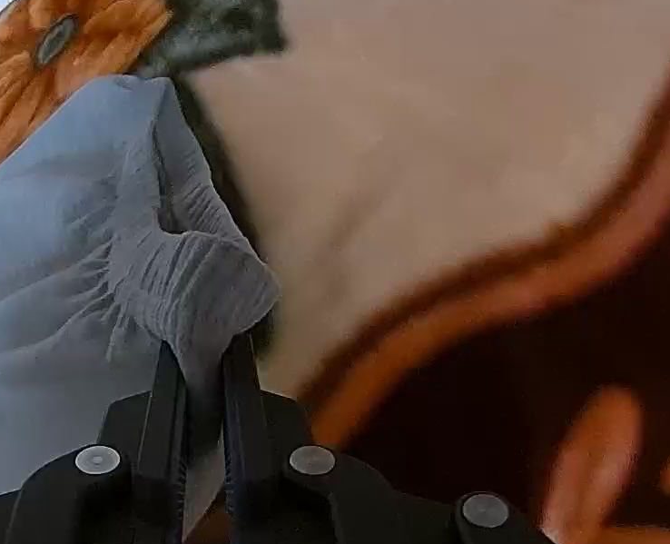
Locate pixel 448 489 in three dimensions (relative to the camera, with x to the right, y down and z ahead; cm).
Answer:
(4.9, 8.9, 21.5)

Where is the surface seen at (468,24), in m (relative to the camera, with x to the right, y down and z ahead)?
(0.073, -0.120, 0.258)

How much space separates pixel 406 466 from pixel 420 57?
0.623 feet

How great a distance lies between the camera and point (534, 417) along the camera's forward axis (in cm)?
21.2

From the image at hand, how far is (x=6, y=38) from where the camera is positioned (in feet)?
1.943

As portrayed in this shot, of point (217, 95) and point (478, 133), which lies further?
point (217, 95)

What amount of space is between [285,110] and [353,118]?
40 millimetres

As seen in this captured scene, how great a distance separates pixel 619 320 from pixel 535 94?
4.12 inches

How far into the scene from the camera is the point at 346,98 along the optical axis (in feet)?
0.895

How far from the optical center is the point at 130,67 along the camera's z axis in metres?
0.395

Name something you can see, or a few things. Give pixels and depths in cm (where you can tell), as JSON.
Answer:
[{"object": "blanket", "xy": [528, 71], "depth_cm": 23.9}, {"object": "pants", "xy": [65, 252]}]

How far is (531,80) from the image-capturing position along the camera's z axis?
23.7 cm

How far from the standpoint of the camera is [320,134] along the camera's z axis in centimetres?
27.2

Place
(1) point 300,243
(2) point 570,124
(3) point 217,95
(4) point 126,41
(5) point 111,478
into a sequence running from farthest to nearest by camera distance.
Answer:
(4) point 126,41 > (3) point 217,95 > (1) point 300,243 > (2) point 570,124 > (5) point 111,478

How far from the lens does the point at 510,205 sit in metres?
0.229

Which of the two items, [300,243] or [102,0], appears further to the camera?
[102,0]

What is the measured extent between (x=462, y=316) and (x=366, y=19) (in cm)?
16.7

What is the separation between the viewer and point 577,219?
0.715 ft
